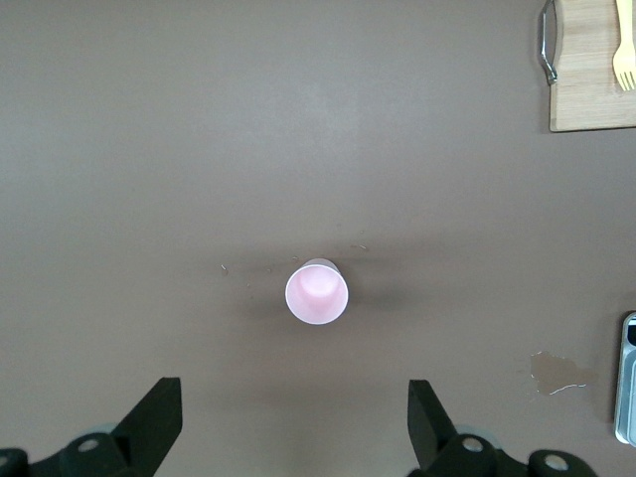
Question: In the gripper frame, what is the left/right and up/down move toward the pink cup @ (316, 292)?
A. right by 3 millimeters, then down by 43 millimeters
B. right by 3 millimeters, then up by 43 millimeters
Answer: A

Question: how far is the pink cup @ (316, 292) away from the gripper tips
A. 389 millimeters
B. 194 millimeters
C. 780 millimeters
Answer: A

